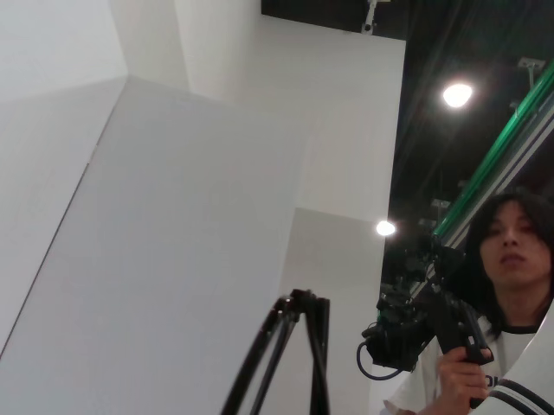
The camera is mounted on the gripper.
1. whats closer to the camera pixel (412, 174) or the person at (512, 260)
the person at (512, 260)
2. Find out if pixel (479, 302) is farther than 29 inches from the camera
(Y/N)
Y
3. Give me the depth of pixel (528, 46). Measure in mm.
2925 millimeters
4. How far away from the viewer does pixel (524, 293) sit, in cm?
101.4 centimeters
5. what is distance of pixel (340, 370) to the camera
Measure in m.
1.699 meters
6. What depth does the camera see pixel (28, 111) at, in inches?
29.2 inches
